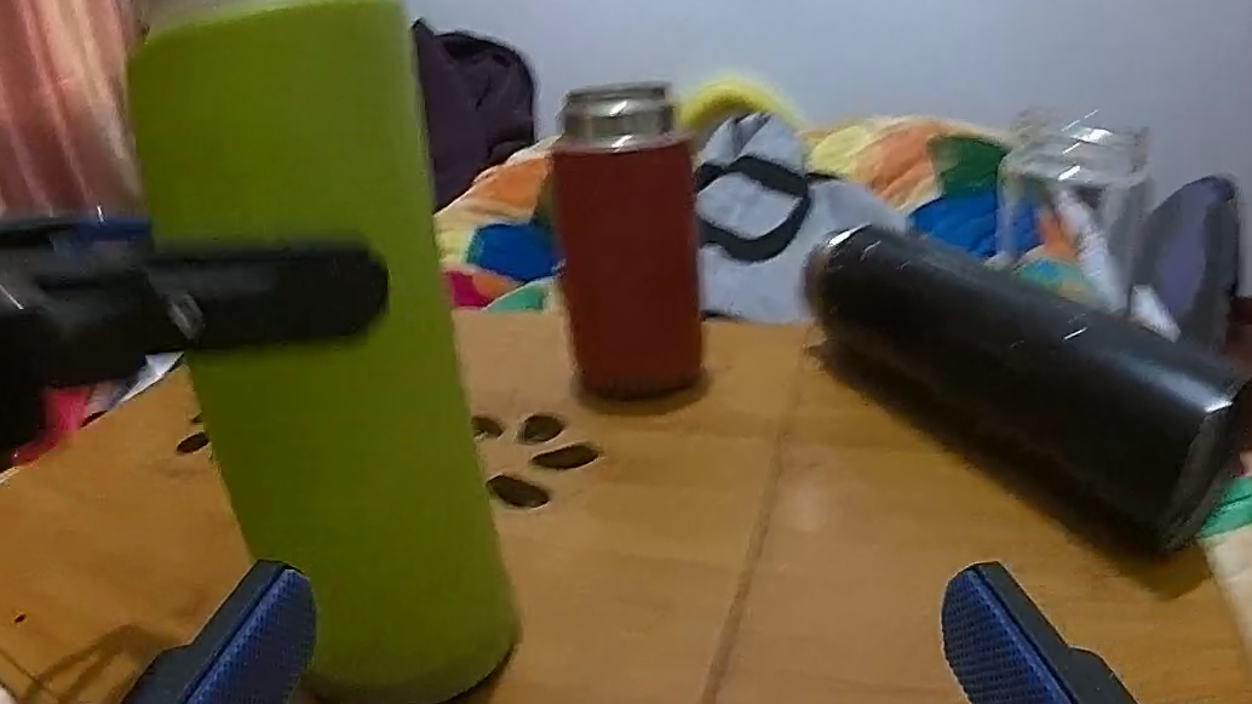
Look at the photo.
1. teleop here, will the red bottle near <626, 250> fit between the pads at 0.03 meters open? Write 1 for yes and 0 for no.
0
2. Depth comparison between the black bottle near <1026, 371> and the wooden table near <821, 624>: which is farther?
I think the black bottle.
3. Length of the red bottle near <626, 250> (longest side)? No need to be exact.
My estimate is 0.13 meters.
